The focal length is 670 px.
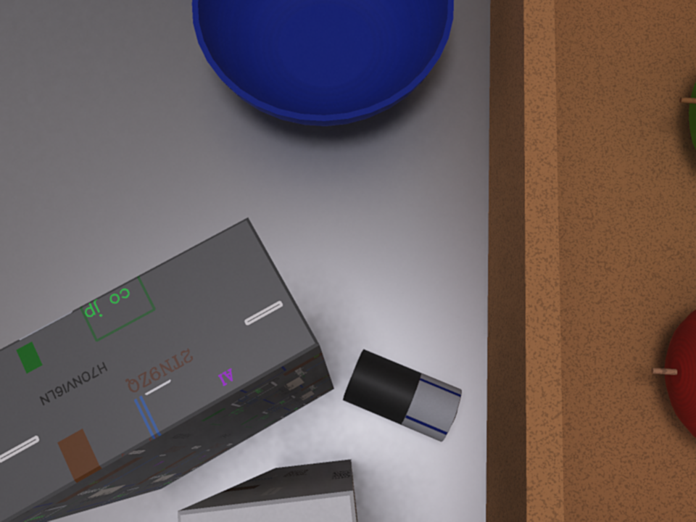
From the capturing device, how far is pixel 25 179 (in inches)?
14.06

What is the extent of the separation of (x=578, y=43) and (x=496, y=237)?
5.15 inches

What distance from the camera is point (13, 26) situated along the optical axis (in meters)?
0.380

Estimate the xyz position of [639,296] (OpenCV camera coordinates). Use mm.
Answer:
(146, 18, 336)

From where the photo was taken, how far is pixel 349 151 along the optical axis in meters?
0.361

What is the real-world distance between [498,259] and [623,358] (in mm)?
80

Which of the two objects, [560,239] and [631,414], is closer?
[631,414]

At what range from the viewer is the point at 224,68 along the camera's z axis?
1.117ft

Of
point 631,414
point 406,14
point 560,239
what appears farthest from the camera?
point 406,14

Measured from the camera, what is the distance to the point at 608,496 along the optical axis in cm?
31.3

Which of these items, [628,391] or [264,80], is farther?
[264,80]

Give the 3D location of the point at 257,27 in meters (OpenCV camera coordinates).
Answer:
(-0.050, -0.129, 0.371)

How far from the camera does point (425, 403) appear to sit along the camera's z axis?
302 mm

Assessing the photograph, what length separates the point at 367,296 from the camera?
13.42 inches

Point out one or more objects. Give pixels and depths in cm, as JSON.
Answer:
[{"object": "box", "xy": [153, 380], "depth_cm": 16.5}]

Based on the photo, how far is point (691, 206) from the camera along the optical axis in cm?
34.8

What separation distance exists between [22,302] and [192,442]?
176 mm

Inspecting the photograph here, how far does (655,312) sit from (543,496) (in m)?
0.136
